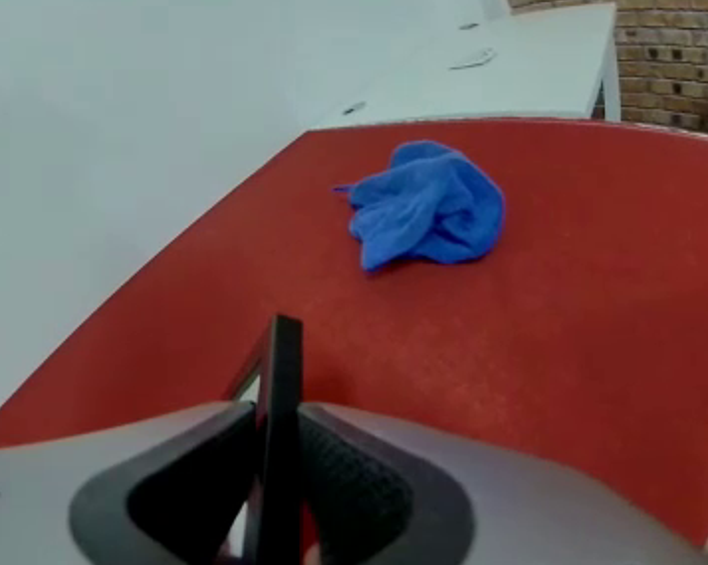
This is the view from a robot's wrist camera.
The point at (169, 52) is at a depth of 44.5 centimetres.
The distance from the camera to the point at (131, 40) is 38.5 centimetres.
Out of the point at (54, 462) and the point at (518, 181), the one further from the camera is the point at (518, 181).
